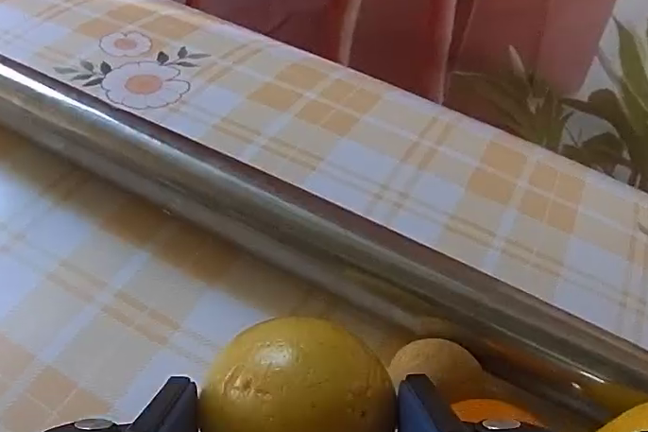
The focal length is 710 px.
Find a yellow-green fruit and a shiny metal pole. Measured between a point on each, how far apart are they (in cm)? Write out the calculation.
Yellow-green fruit: pixel (453, 371), depth ≈ 18.8 cm
Shiny metal pole: pixel (285, 226), depth ≈ 22.3 cm
Difference across the image ≈ 6.1 cm
Depth difference = 22.3 - 18.8 = 3.5 cm
Total distance = √(difference across the image² + depth difference²) = √(6.1² + 3.5²) = 7.0 cm
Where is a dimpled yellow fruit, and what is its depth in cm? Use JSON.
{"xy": [296, 401], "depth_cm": 13.2}
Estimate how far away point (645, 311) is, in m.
0.249
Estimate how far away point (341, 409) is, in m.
0.132
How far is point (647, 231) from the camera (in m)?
0.289
